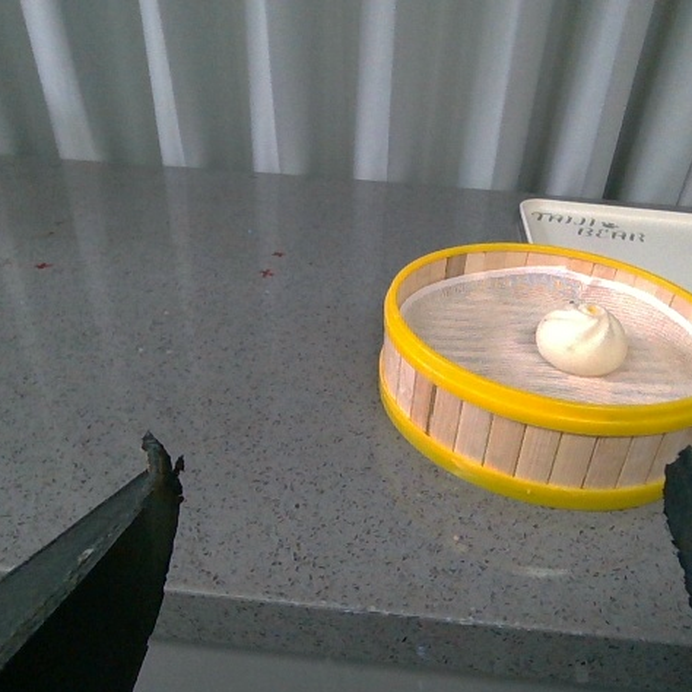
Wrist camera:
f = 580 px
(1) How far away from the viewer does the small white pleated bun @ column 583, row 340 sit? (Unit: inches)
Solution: 14.5 in
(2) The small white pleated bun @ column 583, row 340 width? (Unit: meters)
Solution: 0.059 m
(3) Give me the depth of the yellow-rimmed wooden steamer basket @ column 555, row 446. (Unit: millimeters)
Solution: 300 mm
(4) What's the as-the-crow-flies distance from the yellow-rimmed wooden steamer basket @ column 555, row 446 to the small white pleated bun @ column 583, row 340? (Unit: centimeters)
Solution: 9.8 cm
